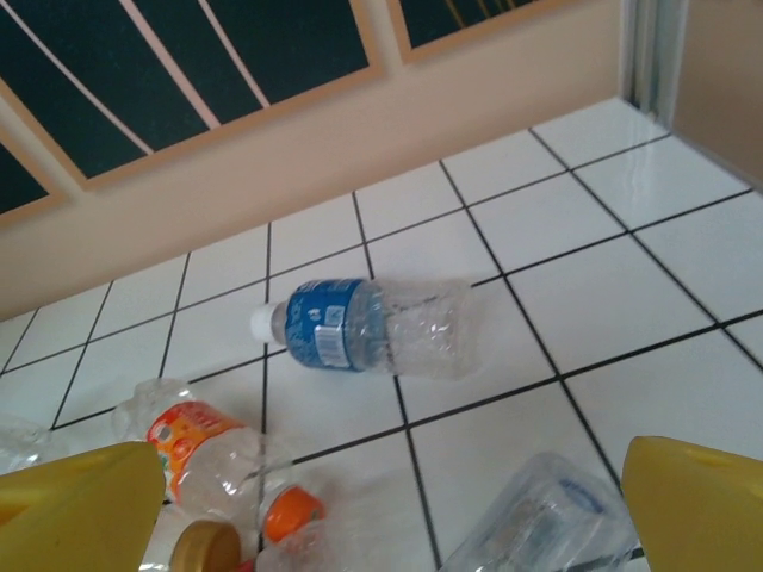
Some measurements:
Q1. If a robot asked for the leftmost of the blue-label bottle at (370, 328) and the orange-label bottle at (193, 445) picked the blue-label bottle at (370, 328), did it make a mistake?
A1. yes

Q2. Pushing it away from the image centre, which direction does the orange-label bottle at (193, 445) go: right or left?
A2. left

